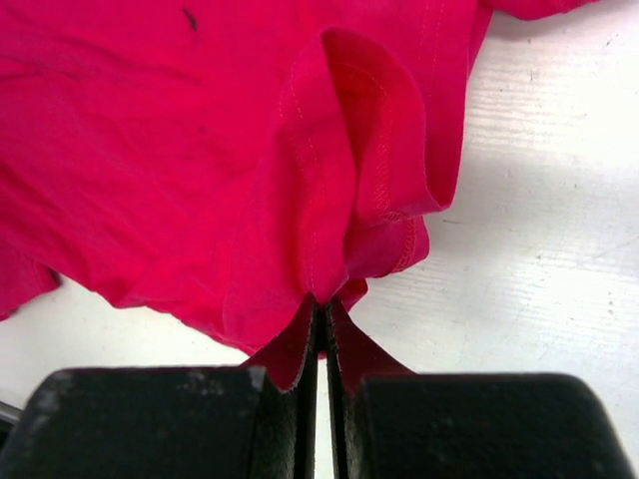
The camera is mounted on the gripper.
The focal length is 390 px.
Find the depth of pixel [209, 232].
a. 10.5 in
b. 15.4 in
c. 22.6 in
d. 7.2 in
a
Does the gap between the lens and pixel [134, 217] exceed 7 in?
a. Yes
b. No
a
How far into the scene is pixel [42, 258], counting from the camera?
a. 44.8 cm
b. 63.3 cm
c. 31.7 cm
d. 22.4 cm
c
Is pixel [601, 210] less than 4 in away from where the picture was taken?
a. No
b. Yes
a
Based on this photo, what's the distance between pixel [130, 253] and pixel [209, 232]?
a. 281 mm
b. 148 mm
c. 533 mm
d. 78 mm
d
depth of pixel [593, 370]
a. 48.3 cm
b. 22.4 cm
b
